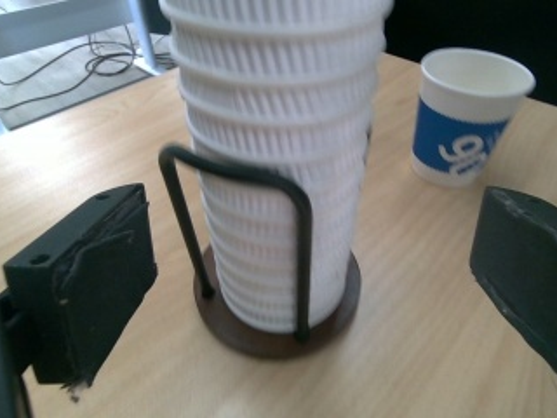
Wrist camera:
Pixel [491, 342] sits 22.0 cm from the camera.
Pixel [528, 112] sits 41.1 cm from the camera.
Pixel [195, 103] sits 13.2 cm from the camera.
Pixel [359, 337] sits 22.4 cm from the camera.
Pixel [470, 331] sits 22.5 cm from the camera.
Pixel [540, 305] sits 7.3 cm from the camera.
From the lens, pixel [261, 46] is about 10.6 cm away.
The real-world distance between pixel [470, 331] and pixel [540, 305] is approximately 17.4 cm.
